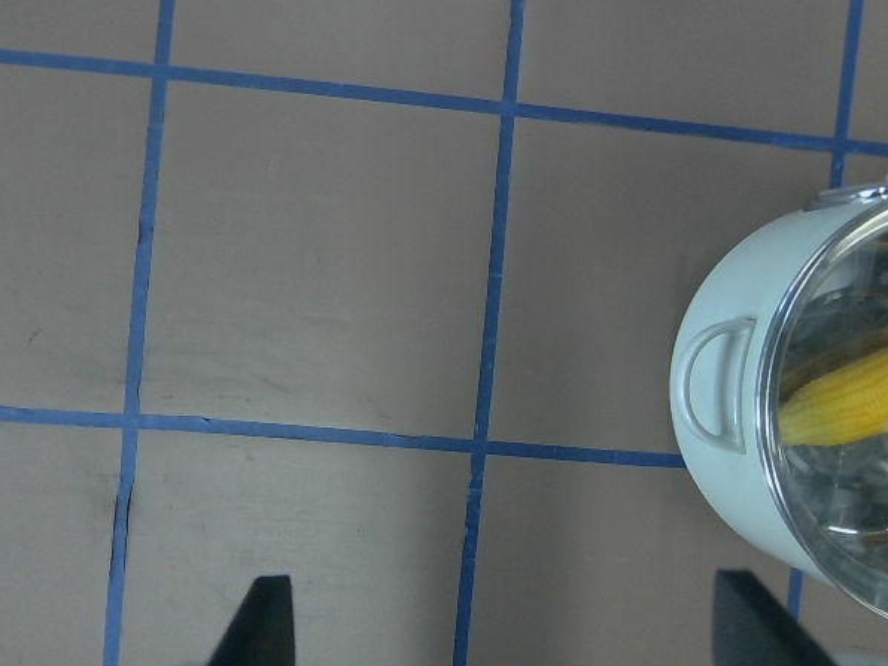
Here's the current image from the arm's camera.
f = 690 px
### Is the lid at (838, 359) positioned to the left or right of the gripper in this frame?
Right, no doubt.

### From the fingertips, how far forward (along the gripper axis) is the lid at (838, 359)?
Looks like 11.4 inches.

